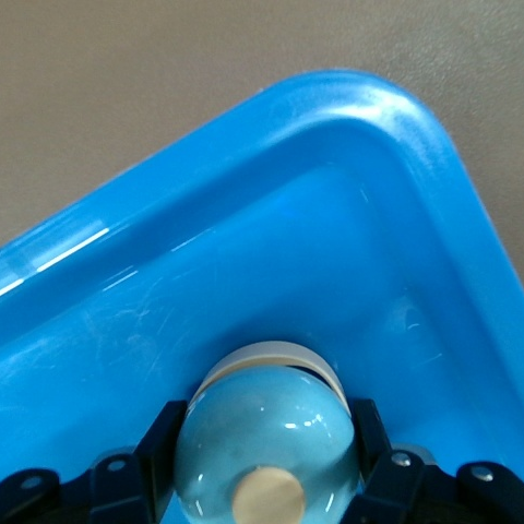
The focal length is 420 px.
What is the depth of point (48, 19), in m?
0.140
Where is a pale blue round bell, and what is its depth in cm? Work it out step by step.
Pixel: (264, 415)
Edge pixels: (177, 444), (354, 444)
Apparent span = 354 - 177 = 177 px
Real span ≈ 5.3 cm
Depth = focal length * real span / apparent span = 420 * 5.3 / 177 = 12.6 cm
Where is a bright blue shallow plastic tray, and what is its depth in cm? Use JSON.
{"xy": [318, 221], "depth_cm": 14.5}
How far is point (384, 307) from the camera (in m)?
0.149
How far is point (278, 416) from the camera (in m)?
0.121
